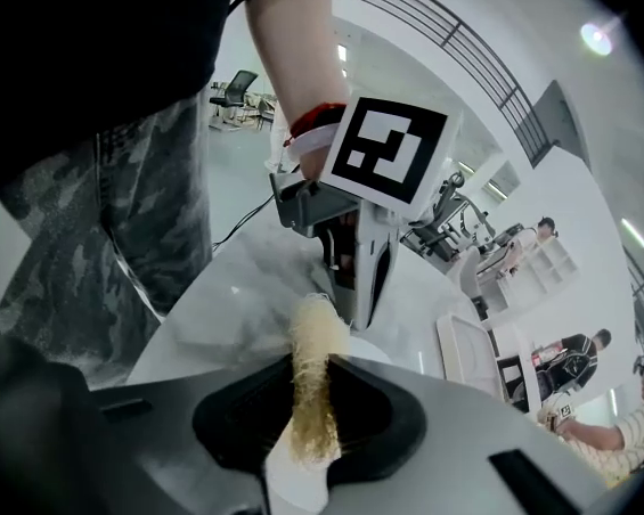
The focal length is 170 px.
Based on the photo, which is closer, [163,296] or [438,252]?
[163,296]

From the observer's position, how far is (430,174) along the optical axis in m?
0.070

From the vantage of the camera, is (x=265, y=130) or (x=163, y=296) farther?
(x=265, y=130)

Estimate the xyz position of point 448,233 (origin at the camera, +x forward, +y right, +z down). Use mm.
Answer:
(1557, 1304, -263)

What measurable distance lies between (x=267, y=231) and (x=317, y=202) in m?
0.113

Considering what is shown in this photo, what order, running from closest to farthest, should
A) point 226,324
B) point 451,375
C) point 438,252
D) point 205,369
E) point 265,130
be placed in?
point 205,369 < point 226,324 < point 451,375 < point 438,252 < point 265,130

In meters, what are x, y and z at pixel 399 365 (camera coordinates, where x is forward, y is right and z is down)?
(0.174, 0.093, 0.127)

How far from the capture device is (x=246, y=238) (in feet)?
0.608

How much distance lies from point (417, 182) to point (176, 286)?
34.2 cm

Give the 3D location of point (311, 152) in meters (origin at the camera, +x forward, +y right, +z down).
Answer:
(0.112, -0.007, -0.075)

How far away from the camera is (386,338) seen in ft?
0.625

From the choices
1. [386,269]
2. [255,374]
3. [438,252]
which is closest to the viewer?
[255,374]

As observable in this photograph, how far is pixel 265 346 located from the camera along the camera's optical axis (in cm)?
12.6

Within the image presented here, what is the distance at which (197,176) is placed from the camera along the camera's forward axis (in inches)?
6.45

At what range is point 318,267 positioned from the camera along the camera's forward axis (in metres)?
0.211

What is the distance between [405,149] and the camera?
0.239 feet

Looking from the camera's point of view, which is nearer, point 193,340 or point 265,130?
point 193,340

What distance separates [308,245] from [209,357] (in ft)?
0.550

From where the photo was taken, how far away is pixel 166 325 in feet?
0.318

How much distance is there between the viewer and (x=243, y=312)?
0.134 m

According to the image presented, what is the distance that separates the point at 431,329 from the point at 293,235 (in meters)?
0.265

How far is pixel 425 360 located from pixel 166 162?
384 millimetres

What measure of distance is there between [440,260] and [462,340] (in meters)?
1.899
